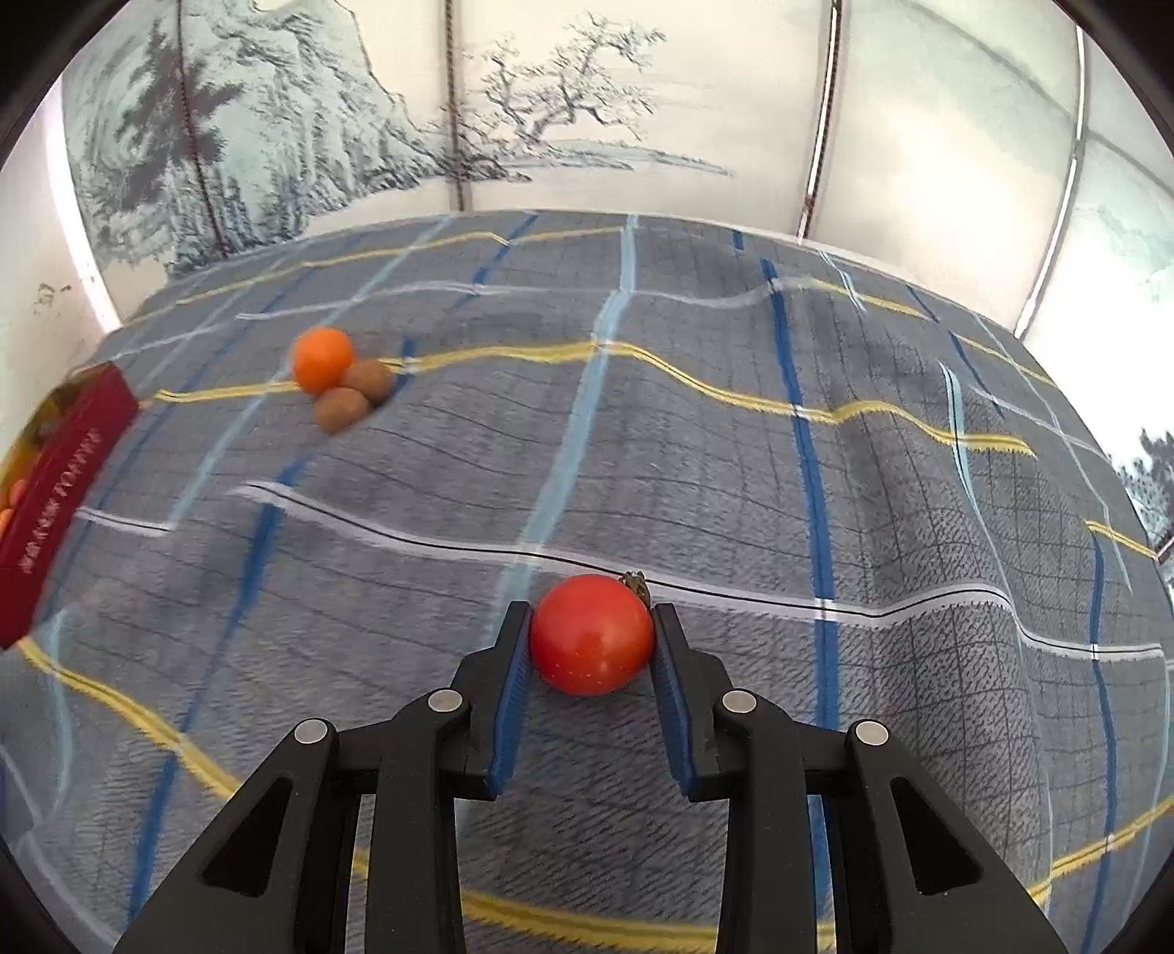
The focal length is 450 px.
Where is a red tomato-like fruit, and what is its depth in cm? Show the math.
Pixel: (593, 627)
Edges: (530, 635), (653, 635)
Apparent size = 653 - 530 = 123 px
Physical size: about 3.0 cm
Depth = focal length * physical size / apparent size = 450 * 3.0 / 123 = 11.0 cm
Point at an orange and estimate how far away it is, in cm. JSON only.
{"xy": [323, 352], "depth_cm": 19.2}
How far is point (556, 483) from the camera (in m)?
0.170
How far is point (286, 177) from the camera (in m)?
0.463
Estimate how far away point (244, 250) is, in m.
0.550
